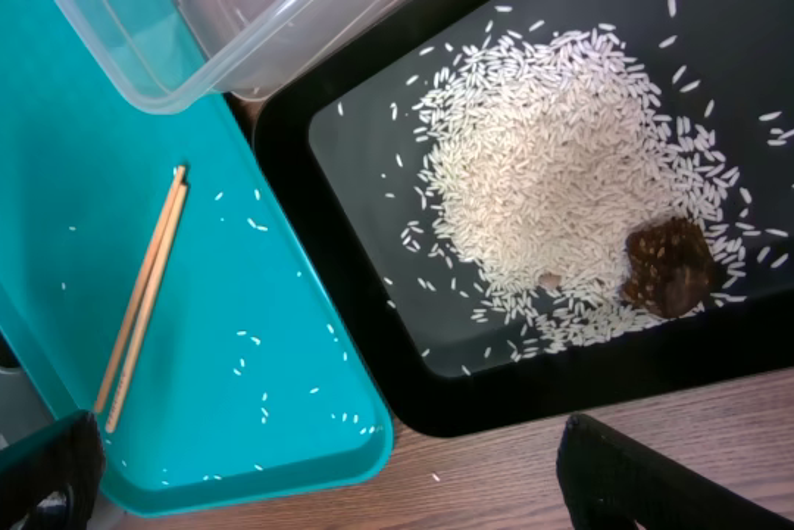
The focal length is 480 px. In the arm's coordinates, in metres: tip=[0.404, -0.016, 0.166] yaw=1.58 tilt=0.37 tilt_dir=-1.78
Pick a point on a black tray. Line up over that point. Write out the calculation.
Black tray: pixel (732, 343)
Spot straight below the gripper: (448, 226)
Gap right in the picture ≈ 0.127 m
Gap up in the picture ≈ -0.038 m
Picture right, in the arm's axes = (cos(yaw), sin(yaw)) = (cos(1.58), sin(1.58)) = (-0.009, 1.000)
Picture up, in the arm's axes = (-sin(yaw), cos(yaw)) = (-1.000, -0.009)
Move = gap right · picture right + gap up · picture up = 0.127 · (-0.009, 1.000) + (-0.038) · (-1.000, -0.009) = (0.037, 0.127) m
New position = tip + move = (0.404, -0.016) + (0.037, 0.127) = (0.441, 0.111) m
Distance to move = √(0.037² + 0.127²) = 0.132 m
Lined up to begin with (within 0.02 m)? 0.132 ≥ 0.02, so no
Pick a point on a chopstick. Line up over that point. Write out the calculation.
Chopstick: pixel (177, 171)
Spot straight below the gripper: (448, 226)
Gap right in the picture ≈ -0.164 m
Gap up in the picture ≈ 0.019 m
Picture right, in the arm's axes = (cos(yaw), sin(yaw)) = (cos(1.58), sin(1.58)) = (-0.009, 1.000)
Picture up, in the arm's axes = (-sin(yaw), cos(yaw)) = (-1.000, -0.009)
Move = gap right · picture right + gap up · picture up = -0.164 · (-0.009, 1.000) + 0.019 · (-1.000, -0.009) = (-0.018, -0.164) m
New position = tip + move = (0.404, -0.016) + (-0.018, -0.164) = (0.386, -0.180) m
Distance to move = √((-0.018)² + (-0.164)²) = 0.165 m
Lined up to begin with (within 0.02 m)? 0.165 ≥ 0.02, so no
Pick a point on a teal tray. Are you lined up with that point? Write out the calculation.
Teal tray: pixel (27, 155)
Spot straight below the gripper: (448, 226)
Gap right in the picture ≈ -0.299 m
Gap up in the picture ≈ 0.022 m
Picture right, in the arm's axes = (cos(yaw), sin(yaw)) = (cos(1.58), sin(1.58)) = (-0.009, 1.000)
Picture up, in the arm's axes = (-sin(yaw), cos(yaw)) = (-1.000, -0.009)
Move = gap right · picture right + gap up · picture up = -0.299 · (-0.009, 1.000) + 0.022 · (-1.000, -0.009) = (-0.019, -0.299) m
New position = tip + move = (0.404, -0.016) + (-0.019, -0.299) = (0.385, -0.315) m
Distance to move = √((-0.019)² + (-0.299)²) = 0.300 m
Lined up (within 0.02 m)? 0.300 ≥ 0.02, so no
